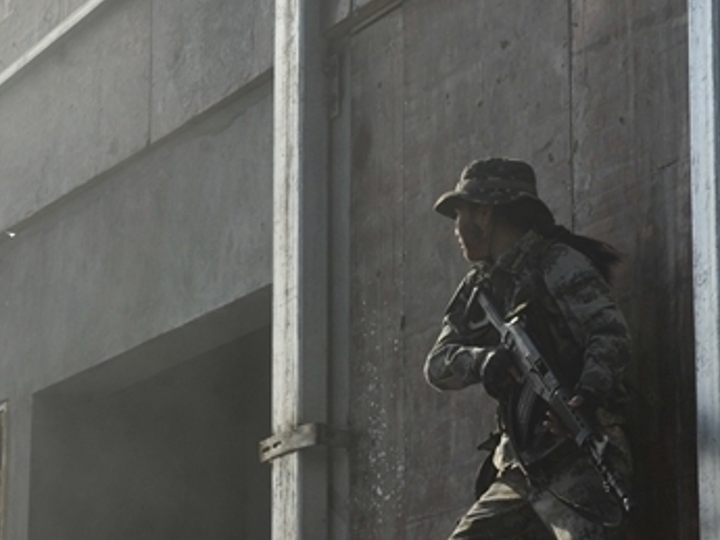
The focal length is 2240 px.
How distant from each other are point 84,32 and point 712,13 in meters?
5.95

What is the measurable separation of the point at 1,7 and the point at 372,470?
19.0 feet

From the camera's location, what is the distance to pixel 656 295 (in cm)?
777

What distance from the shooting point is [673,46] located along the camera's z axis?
25.7 ft

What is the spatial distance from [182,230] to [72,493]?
2.14 meters

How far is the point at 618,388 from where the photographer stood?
23.8ft

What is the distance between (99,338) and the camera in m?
12.1

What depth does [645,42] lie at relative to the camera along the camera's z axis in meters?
8.02

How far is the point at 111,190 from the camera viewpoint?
12.3 meters

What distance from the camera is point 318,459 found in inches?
381

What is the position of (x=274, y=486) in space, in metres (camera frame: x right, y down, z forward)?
(-0.38, 0.96, 9.86)

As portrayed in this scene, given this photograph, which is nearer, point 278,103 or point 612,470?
point 612,470

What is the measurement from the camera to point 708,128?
7.44m

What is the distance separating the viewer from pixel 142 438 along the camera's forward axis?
42.5 ft

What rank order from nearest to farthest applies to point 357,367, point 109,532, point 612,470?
point 612,470 < point 357,367 < point 109,532

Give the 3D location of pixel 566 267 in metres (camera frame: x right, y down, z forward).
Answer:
(0.68, -0.01, 7.47)

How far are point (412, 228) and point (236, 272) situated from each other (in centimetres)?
171

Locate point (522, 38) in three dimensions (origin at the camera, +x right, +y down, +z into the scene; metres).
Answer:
(0.63, -0.90, 8.76)

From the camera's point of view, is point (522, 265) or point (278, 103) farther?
point (278, 103)

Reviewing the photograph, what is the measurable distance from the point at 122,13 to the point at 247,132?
1859 millimetres

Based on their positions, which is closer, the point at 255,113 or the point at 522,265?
the point at 522,265

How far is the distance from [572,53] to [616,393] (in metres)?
1.69

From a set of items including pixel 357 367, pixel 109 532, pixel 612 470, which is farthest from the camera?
pixel 109 532
